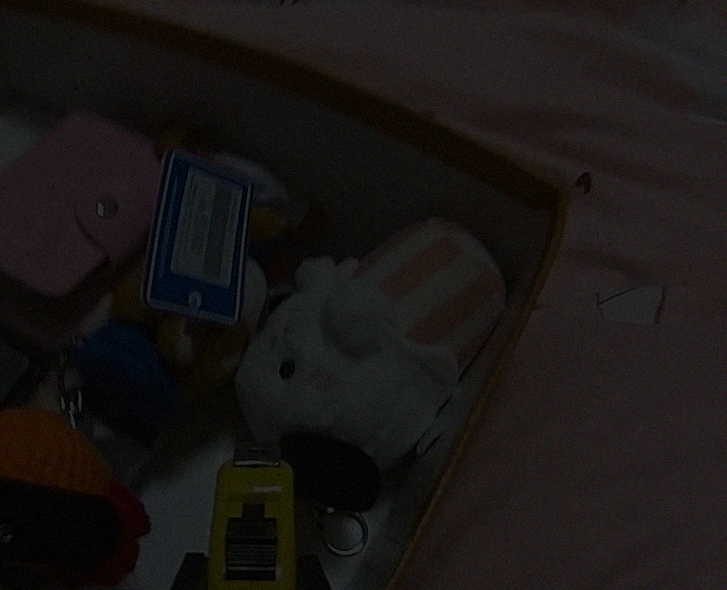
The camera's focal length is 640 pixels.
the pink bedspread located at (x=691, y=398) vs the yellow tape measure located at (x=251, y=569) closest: the yellow tape measure
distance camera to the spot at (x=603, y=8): 0.480 metres
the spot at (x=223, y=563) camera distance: 0.116 metres
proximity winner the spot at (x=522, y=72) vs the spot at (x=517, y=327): the spot at (x=517, y=327)
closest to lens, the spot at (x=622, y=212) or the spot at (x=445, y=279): the spot at (x=445, y=279)
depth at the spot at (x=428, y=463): 0.207 metres
